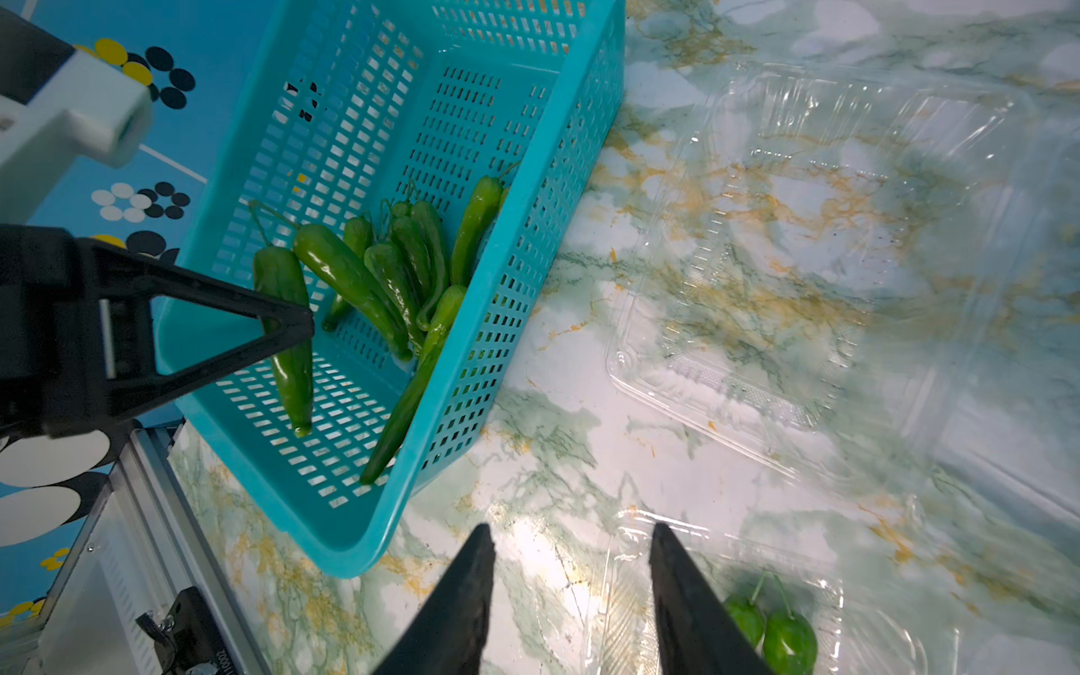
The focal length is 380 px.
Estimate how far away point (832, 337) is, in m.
0.21
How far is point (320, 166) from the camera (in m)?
0.33
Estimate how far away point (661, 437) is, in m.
0.23
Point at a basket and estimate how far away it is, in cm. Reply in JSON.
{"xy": [433, 92], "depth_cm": 35.1}
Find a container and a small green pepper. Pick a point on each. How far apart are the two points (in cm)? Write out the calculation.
Container: pixel (830, 242), depth ≈ 21.8 cm
Small green pepper: pixel (384, 261), depth ≈ 28.5 cm
Offset across the image ≈ 28.8 cm
Depth offset = 28.5 - 21.8 = 6.7 cm
Total distance = √(offset across the image² + depth offset²) = √(28.8² + 6.7²) = 29.6 cm
